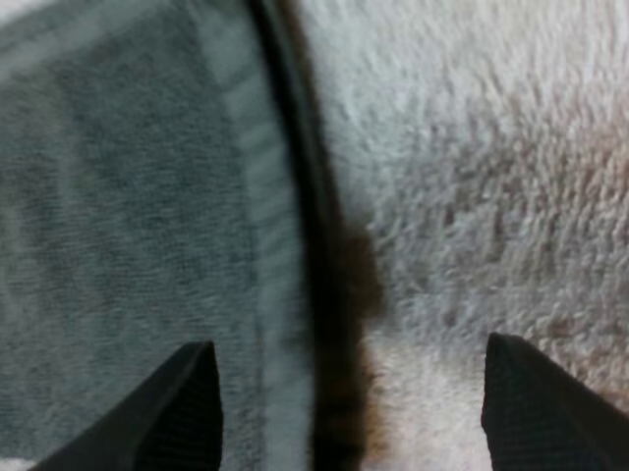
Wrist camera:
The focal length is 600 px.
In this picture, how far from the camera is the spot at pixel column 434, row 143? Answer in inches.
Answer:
Maybe 5.2 inches.
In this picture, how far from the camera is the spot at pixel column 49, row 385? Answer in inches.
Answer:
Maybe 8.7 inches.
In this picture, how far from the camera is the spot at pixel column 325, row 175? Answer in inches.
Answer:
Maybe 5.9 inches.
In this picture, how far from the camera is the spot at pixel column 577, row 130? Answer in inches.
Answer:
Maybe 4.7 inches.
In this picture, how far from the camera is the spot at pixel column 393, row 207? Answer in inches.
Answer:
Maybe 5.6 inches.
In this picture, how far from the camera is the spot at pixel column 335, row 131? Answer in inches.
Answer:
Maybe 5.7 inches.
